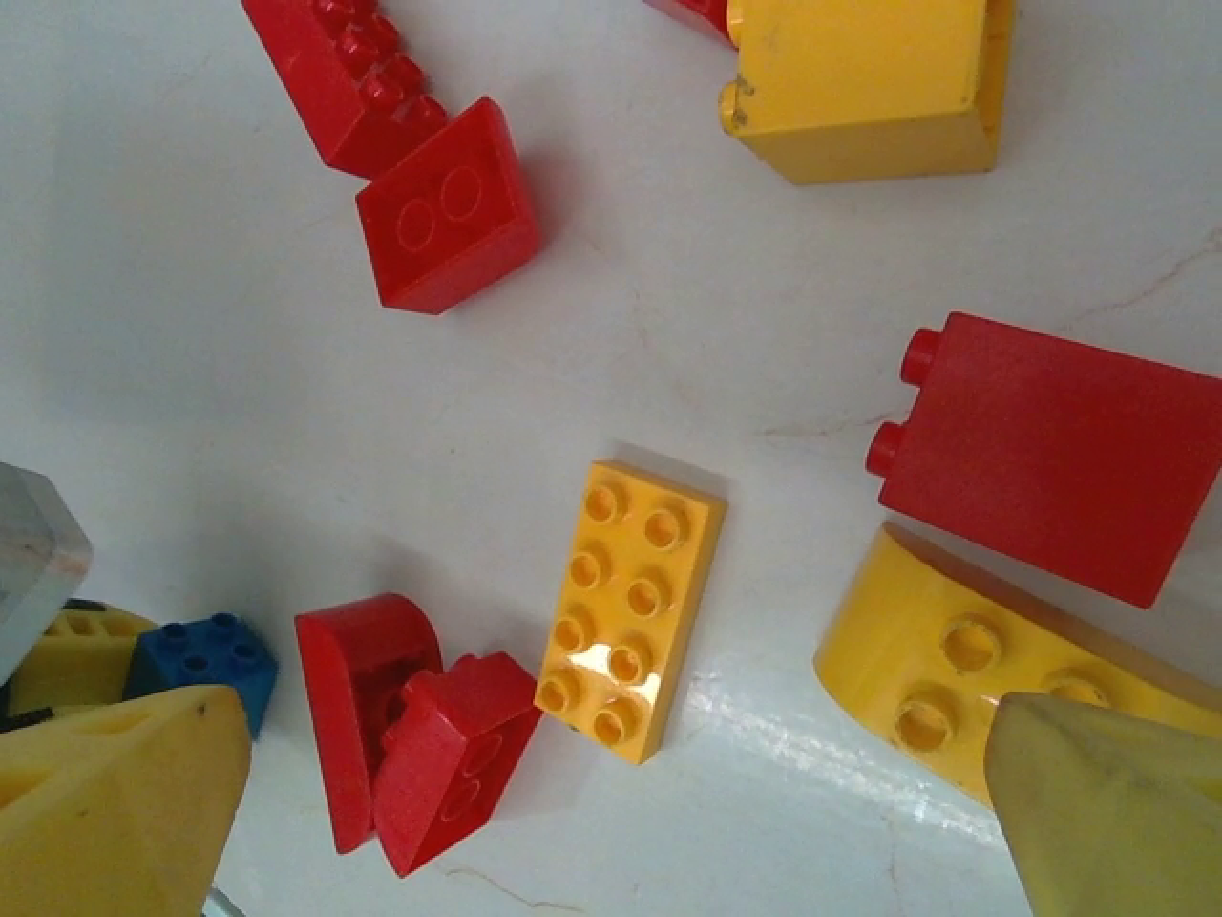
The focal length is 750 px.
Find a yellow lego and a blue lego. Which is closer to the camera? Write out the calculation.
Yellow lego: at (646, 530), depth ≈ 16.2 cm
Blue lego: at (218, 650), depth ≈ 24.8 cm
Depths: 16.2 < 24.8
Closer: yellow lego
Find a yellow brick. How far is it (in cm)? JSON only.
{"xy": [930, 639], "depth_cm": 12.6}
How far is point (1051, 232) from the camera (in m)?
0.131
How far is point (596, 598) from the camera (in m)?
0.173
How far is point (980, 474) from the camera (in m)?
0.110
